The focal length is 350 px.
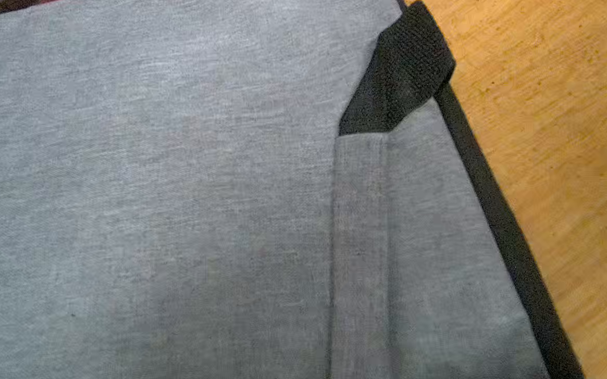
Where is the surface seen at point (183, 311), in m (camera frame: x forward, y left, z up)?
(0.104, 0.037, -0.035)

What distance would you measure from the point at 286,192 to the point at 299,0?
95 millimetres

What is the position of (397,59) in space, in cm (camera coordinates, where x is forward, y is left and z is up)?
(14.4, -3.7, 4.8)

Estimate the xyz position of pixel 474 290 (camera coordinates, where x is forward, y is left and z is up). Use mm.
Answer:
(104, -50, -28)

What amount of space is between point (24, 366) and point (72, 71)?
0.120m

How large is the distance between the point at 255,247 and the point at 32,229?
0.083 metres

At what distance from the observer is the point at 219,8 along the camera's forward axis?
16.9 centimetres

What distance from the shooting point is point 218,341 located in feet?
0.330

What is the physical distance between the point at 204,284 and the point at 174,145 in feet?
0.175

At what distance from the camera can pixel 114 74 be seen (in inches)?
6.08

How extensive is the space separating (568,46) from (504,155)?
6.8 cm

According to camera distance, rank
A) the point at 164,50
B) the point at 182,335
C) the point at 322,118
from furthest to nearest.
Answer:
the point at 164,50 > the point at 322,118 > the point at 182,335

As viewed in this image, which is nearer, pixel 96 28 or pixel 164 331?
pixel 164 331

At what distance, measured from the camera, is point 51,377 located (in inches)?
3.82

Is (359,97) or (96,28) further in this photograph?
(96,28)

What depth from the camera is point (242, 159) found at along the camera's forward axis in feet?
0.419

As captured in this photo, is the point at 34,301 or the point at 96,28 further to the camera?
the point at 96,28

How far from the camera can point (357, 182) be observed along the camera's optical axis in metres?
0.120

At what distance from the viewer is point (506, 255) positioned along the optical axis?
0.111 metres

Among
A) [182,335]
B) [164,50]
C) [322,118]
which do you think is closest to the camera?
[182,335]

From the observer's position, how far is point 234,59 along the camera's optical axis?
15.2cm

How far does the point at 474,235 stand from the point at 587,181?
0.063 metres

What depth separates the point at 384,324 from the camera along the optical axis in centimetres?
9.9
